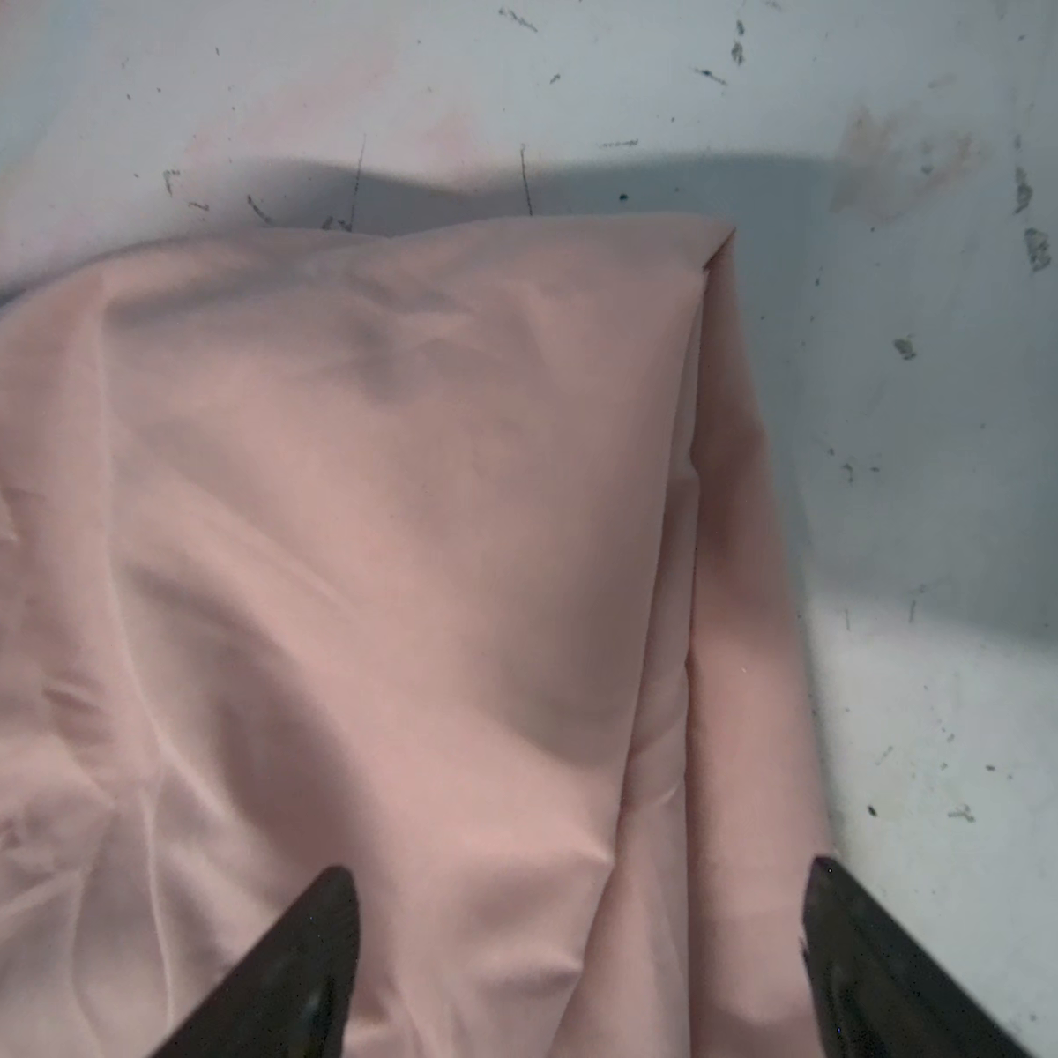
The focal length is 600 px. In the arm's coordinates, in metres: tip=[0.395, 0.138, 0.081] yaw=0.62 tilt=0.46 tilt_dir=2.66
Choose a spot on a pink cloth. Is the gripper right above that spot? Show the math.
Pink cloth: pixel (253, 563)
Spot straight below the gripper: (595, 795)
Error right in the picture ≈ -0.071 m
Error up in the picture ≈ 0.045 m
Picture right, in the arm's axes = (cos(yaw), sin(yaw)) = (cos(0.62), sin(0.62)) = (0.814, 0.581)
Picture up, in the arm's axes = (-sin(yaw), cos(yaw)) = (-0.581, 0.814)
Move = error right · picture right + error up · picture up = -0.071 · (0.814, 0.581) + 0.045 · (-0.581, 0.814) = (-0.084, -0.005) m
New position = tip + move = (0.395, 0.138) + (-0.084, -0.005) = (0.311, 0.133) m
Length of the move = √((-0.084)² + (-0.005)²) = 0.084 m
Lined up (within 0.02 m)? 0.084 ≥ 0.02, so no
